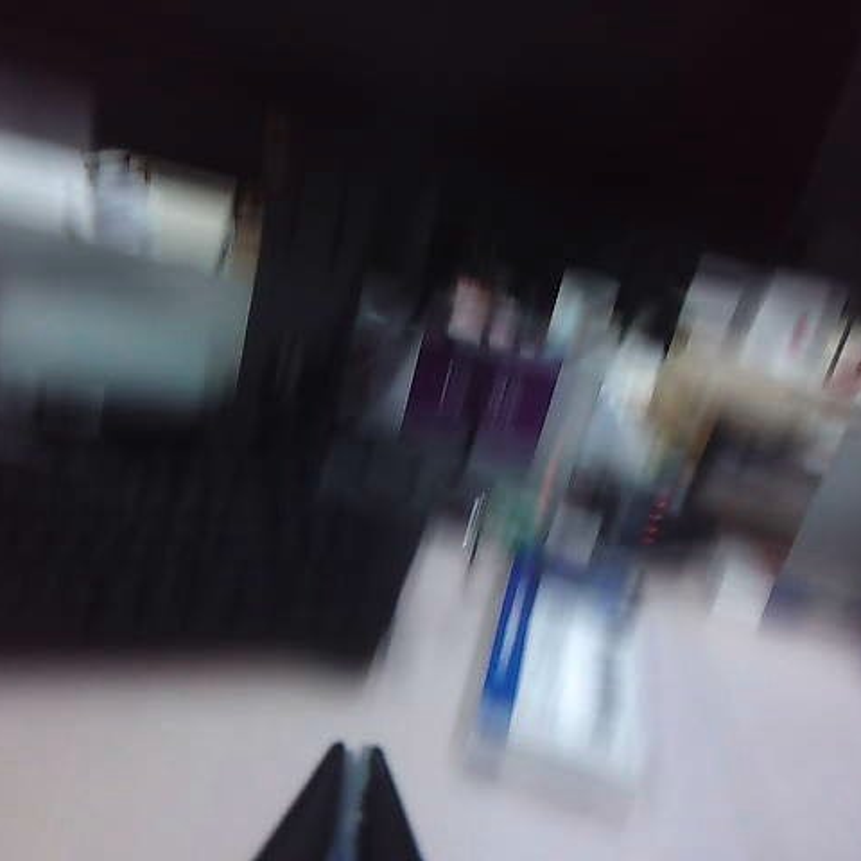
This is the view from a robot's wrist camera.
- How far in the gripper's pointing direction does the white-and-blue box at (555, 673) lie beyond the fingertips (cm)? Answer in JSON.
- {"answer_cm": 31}
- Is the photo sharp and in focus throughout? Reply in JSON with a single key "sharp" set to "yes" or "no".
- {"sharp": "no"}
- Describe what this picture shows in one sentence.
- A heavily blurred, tilted view shows a pale surface with a blue-and-white boxy item on it, a clutter of indistinct objects behind, a dark background, and two dark pointed gripper tips at the bottom edge.
